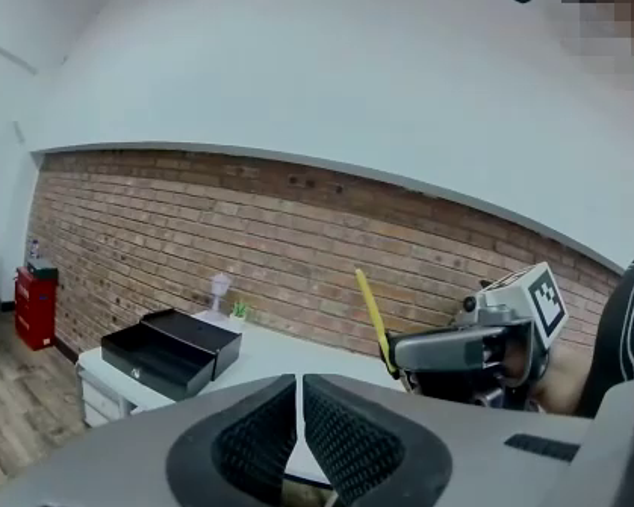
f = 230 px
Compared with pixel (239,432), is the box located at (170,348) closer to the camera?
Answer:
No
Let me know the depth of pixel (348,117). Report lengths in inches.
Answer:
30.2 in
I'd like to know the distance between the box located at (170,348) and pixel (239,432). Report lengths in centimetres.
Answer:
56.1 cm
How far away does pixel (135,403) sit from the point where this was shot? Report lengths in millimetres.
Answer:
296 mm
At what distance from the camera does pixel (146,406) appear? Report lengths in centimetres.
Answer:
29.6 cm
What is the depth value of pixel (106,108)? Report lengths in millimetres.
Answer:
858 mm
